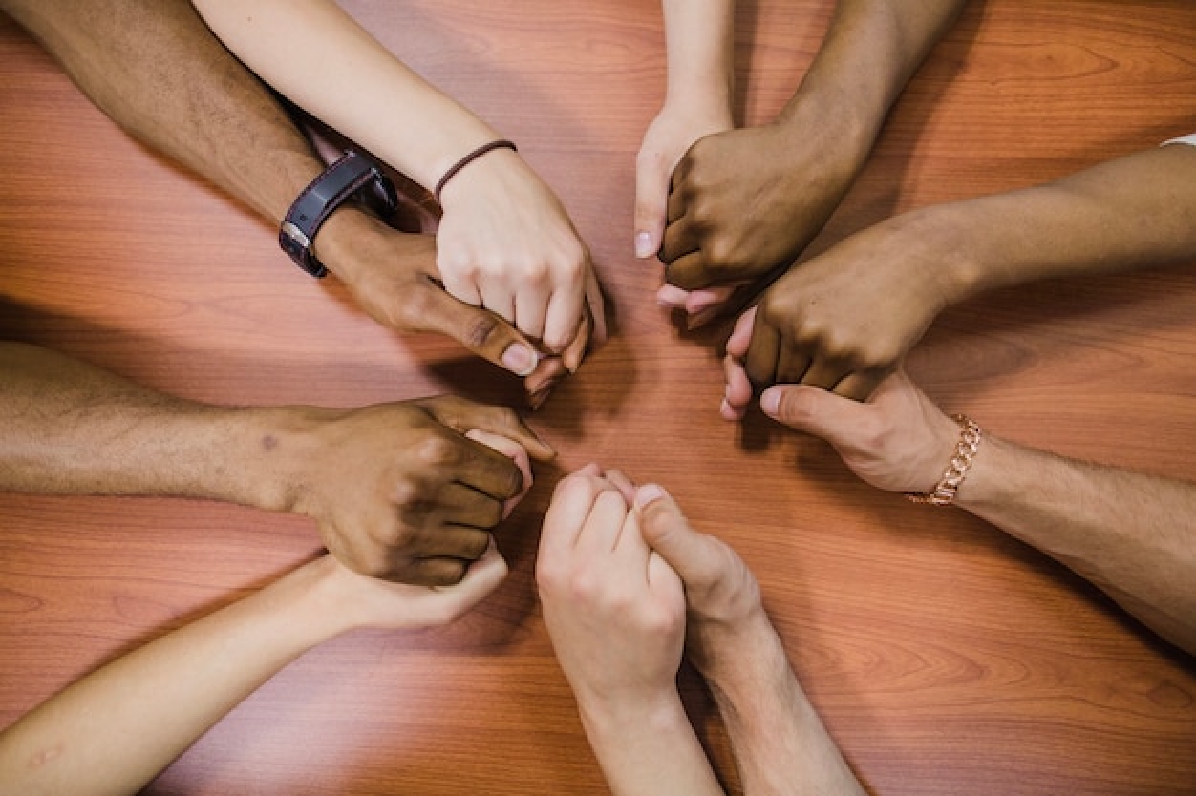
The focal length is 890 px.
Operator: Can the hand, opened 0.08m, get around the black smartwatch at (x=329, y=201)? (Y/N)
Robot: Y
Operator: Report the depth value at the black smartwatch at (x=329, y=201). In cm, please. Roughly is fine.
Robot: Roughly 49cm
